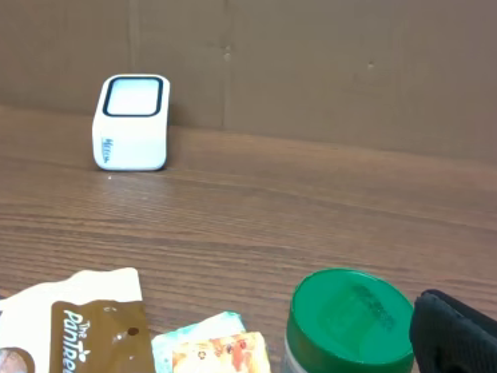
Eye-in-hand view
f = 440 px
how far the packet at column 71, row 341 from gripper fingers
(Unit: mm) 220 mm.
